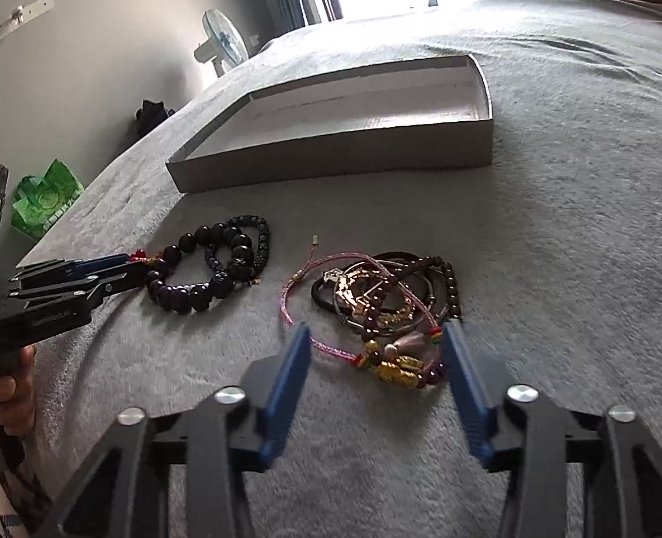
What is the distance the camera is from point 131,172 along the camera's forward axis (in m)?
0.46

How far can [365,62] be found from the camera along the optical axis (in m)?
0.49

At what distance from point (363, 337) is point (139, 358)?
0.13 metres

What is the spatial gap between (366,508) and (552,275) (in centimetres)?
13.0

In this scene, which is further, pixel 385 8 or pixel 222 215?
pixel 385 8

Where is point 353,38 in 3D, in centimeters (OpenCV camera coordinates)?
(3.8, -52.4, 65.9)

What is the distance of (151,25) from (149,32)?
0.130 ft

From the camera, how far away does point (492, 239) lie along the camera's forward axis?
0.17m

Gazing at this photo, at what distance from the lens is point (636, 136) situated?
0.18 meters

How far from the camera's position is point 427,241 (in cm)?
18.2

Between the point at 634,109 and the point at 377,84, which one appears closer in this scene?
the point at 634,109

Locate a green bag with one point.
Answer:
[44,204]

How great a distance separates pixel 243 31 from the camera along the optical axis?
1.94 metres

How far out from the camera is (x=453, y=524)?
8.4 centimetres

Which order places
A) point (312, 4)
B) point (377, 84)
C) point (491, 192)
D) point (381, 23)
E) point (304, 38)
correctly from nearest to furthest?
point (491, 192) < point (377, 84) < point (381, 23) < point (304, 38) < point (312, 4)

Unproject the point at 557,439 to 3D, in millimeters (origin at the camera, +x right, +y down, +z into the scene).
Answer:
(47, 38, 55)

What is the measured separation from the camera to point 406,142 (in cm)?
21.6
